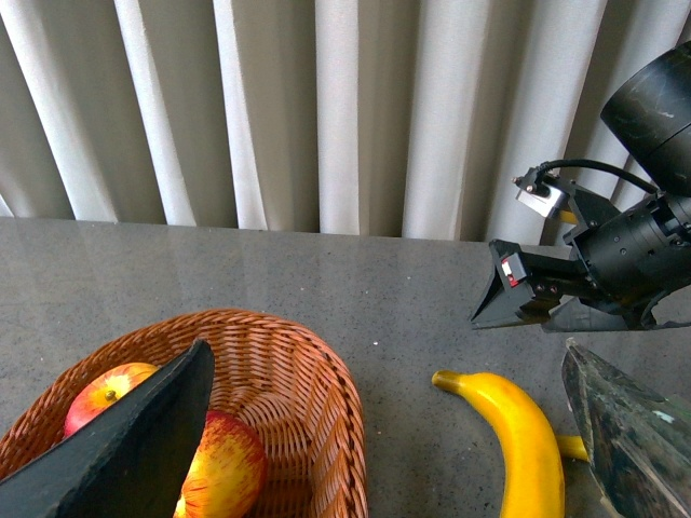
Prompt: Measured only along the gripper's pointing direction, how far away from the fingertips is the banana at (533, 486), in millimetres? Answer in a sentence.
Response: Along the gripper's pointing direction, the banana at (533, 486) lies ahead of the fingertips by 103 millimetres.

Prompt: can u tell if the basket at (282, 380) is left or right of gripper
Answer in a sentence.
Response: With respect to the fingers, the basket at (282, 380) is located on the left.

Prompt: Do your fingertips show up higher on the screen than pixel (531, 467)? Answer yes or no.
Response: Yes.

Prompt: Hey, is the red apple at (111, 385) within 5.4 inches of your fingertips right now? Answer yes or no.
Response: No

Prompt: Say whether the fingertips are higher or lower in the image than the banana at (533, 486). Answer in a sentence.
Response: The fingertips are higher in the image.

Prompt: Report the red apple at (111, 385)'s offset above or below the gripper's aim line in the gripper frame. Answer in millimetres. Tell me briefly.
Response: You'd move 163 millimetres down.

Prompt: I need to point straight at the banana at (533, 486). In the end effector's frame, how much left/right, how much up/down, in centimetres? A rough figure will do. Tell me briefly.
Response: Go 12 centimetres right and 21 centimetres down.

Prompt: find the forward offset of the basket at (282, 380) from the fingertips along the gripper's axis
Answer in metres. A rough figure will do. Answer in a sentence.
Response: Measured along the approach axis, the fingertips are short of the basket at (282, 380) by 0.20 metres.

